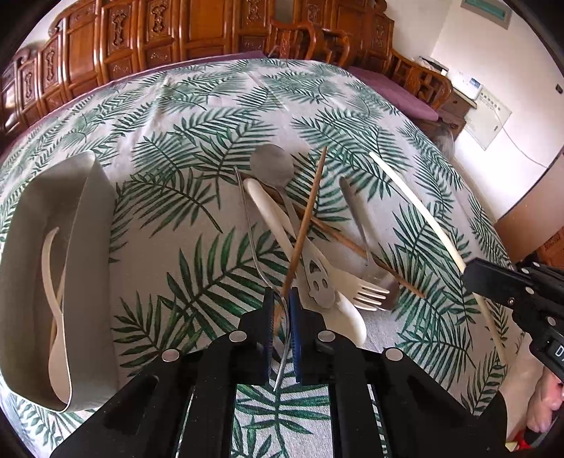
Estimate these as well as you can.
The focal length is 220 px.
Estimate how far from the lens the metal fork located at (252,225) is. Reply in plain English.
From the lens, the metal fork located at (252,225) is about 7.0 in away.
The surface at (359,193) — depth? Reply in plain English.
The distance from the camera to the surface at (359,193) comes out to 8.6 in.
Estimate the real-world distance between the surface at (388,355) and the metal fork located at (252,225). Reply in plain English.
A string stretched from the surface at (388,355) to the metal fork located at (252,225) would measure 5.5 in.
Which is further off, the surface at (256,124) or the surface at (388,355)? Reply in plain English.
Comparing the surface at (256,124) with the surface at (388,355), the object at greater depth is the surface at (256,124).
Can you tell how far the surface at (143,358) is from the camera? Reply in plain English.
The camera is separated from the surface at (143,358) by 4.2 in.
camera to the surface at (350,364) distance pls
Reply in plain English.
The estimated depth of the surface at (350,364) from the camera is 2.4 in.
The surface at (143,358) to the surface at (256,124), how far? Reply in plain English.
Measured in 3D, the distance from the surface at (143,358) to the surface at (256,124) is 10.9 in.
